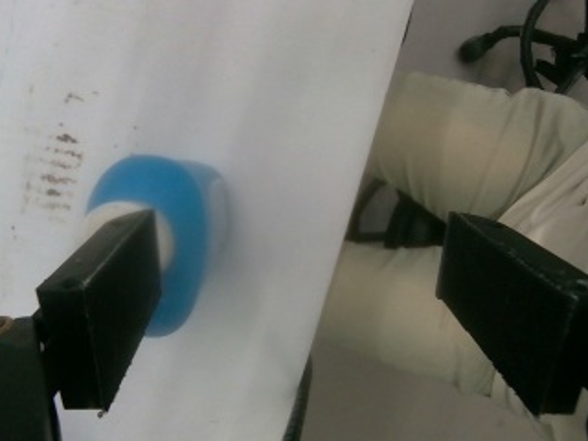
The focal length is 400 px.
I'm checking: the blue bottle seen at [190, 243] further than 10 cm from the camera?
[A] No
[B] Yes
[B] Yes
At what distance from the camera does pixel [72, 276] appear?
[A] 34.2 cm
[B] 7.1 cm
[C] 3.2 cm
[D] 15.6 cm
[B] 7.1 cm
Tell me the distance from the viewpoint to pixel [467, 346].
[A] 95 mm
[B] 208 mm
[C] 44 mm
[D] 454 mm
[D] 454 mm
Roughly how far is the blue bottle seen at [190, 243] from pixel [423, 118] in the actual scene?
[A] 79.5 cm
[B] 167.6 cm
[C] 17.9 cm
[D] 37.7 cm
[D] 37.7 cm
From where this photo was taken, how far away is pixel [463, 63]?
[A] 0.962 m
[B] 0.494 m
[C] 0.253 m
[A] 0.962 m
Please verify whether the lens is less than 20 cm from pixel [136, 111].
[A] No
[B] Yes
[A] No
